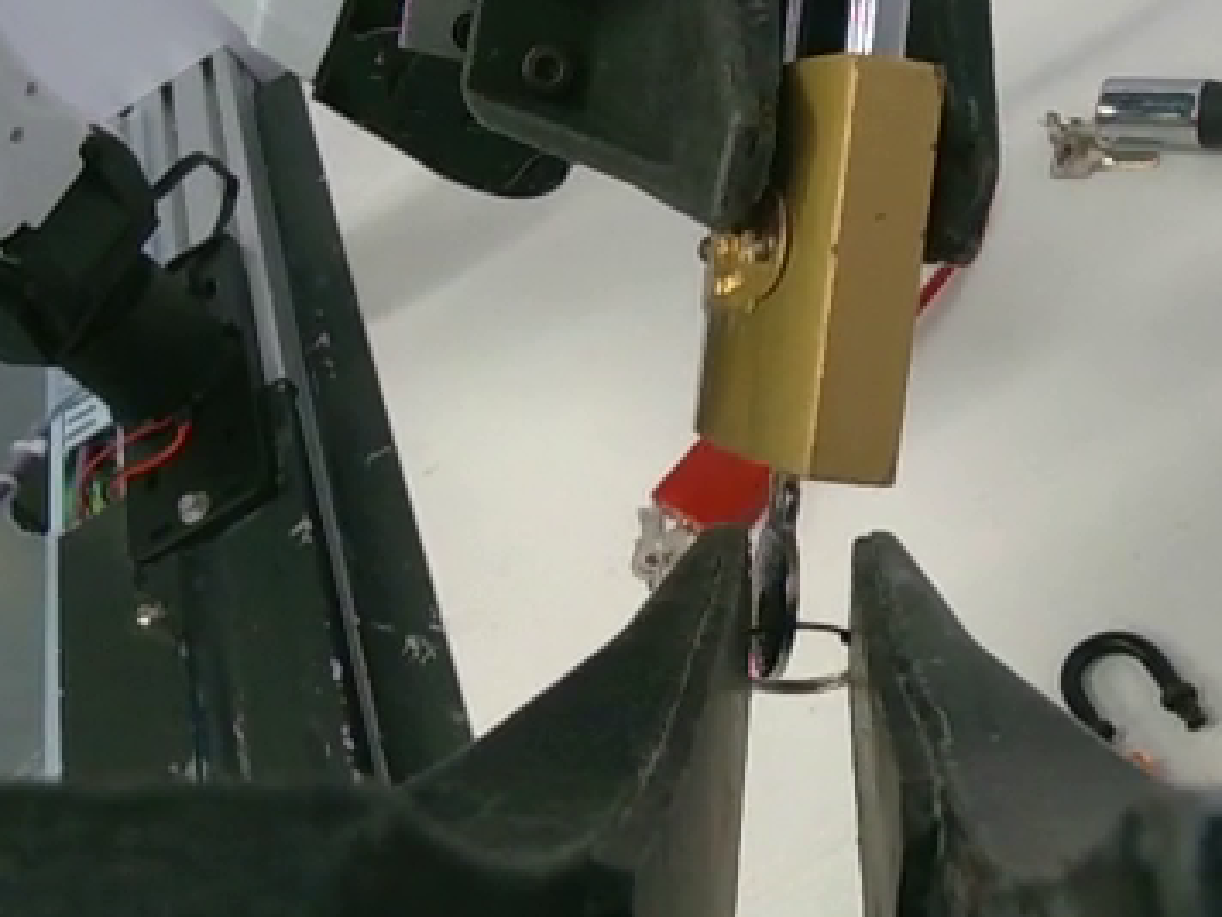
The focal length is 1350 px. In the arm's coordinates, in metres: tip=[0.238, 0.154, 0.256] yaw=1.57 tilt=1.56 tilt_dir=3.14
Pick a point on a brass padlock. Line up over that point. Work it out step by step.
Brass padlock: pixel (808, 290)
Going straight down, the gripper lands at: (802, 561)
Offset right in the image ≈ 0.014 m
Offset up in the image ≈ 0.005 m
Image right, in the arm's axes = (cos(yaw), sin(yaw)) = (cos(1.57), sin(1.57)) = (0.001, 1.000)
Image up, in the arm's axes = (-sin(yaw), cos(yaw)) = (-1.000, 0.001)
Move = offset right * image right + offset up * image up = 0.014 * (0.001, 1.000) + 0.005 * (-1.000, 0.001) = (-0.005, 0.014) m
New position = tip + move = (0.238, 0.154) + (-0.005, 0.014) = (0.233, 0.168) m
Distance to move = sqrt((-0.005)^2 + 0.014^2) = 0.015 m
Lined up before the move (within 0.02 m)? 0.015 < 0.02, so yes
